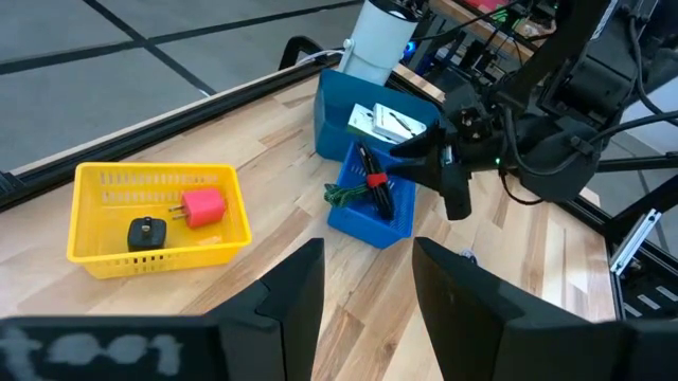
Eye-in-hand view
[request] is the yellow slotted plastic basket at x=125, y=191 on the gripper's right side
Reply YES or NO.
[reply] NO.
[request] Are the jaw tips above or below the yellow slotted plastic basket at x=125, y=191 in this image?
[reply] Below.
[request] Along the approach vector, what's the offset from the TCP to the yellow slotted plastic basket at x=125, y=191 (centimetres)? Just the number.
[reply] 25.0
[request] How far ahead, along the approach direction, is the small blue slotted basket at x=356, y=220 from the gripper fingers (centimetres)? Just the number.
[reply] 31.0
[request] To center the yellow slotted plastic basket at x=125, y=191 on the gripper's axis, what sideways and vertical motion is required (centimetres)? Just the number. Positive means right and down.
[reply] -24.4, 6.7
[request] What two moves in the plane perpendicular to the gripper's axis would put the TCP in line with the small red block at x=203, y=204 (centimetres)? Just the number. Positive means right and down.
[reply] -16.5, 8.7
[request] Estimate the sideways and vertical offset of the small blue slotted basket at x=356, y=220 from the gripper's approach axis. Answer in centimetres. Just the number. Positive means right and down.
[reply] 0.8, 12.9
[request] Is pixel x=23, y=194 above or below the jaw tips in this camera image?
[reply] Above.
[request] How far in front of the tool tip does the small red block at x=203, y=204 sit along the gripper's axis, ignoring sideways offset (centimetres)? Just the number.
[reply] 25.8
